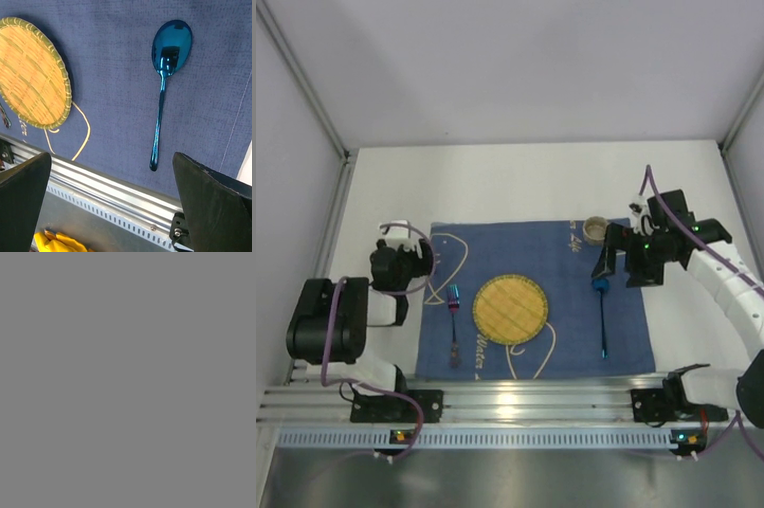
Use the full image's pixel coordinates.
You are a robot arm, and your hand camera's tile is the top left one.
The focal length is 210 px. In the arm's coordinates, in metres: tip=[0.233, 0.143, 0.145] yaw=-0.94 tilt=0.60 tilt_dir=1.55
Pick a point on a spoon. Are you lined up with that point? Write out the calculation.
Spoon: pixel (171, 51)
Spot straight below the gripper: (162, 98)
Offset right in the picture ~ 0.004 m
Offset up in the picture ~ 0.054 m
Picture right, in the arm's axes = (cos(yaw), sin(yaw)) = (cos(-0.94), sin(-0.94)) = (0.590, -0.808)
Picture up, in the arm's axes = (-sin(yaw), cos(yaw)) = (0.808, 0.590)
Move = offset right * picture right + offset up * picture up = 0.004 * (0.590, -0.808) + 0.054 * (0.808, 0.590) = (0.046, 0.029) m
Target = tip + move = (0.233, 0.143) + (0.046, 0.029) = (0.279, 0.172) m
Length of the move = sqrt(0.046**2 + 0.029**2) = 0.054 m
Lined up (within 0.02 m)? 0.054 >= 0.02, so no
